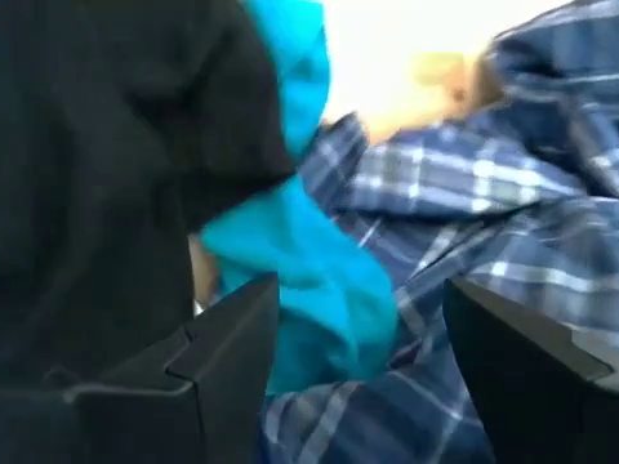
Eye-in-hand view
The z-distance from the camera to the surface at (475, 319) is 3.4 in.
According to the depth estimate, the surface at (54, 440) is 1.4 in from the camera.
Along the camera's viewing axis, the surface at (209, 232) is 6.0 in out.
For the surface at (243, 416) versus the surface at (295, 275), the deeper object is the surface at (295, 275).
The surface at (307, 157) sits 6.5 in from the camera.
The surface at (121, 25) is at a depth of 4.7 in.
